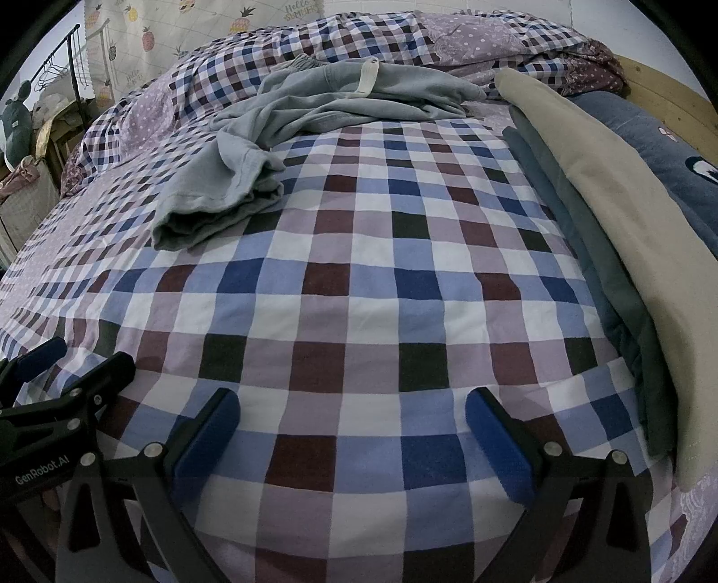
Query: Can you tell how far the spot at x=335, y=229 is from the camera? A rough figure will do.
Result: That's 0.17 metres.
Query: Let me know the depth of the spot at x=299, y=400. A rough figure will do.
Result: 0.11 metres.
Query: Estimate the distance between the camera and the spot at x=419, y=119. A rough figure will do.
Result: Approximately 0.31 metres.
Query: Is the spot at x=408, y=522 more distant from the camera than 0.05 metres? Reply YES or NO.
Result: YES
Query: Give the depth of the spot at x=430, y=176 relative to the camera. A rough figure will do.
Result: Looks like 0.22 metres.
